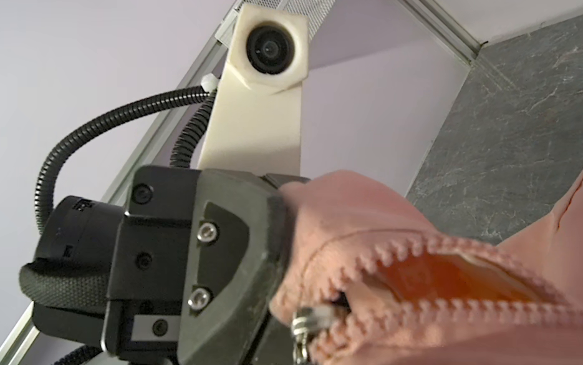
distance from camera to the spot at (469, 195): 555 millimeters
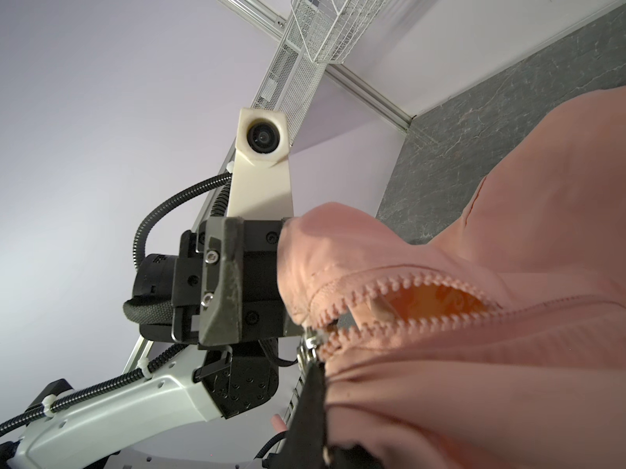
distance from camera to the spot at (385, 103): 738 millimeters
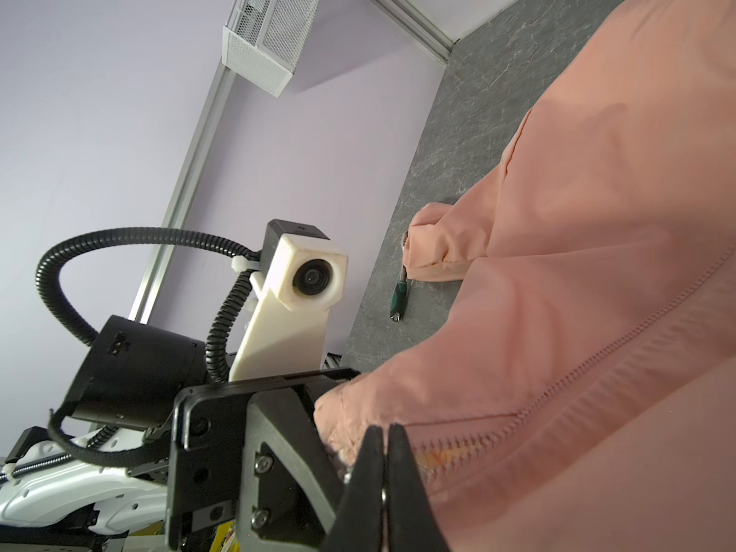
distance from camera to the spot at (265, 500): 141 millimeters
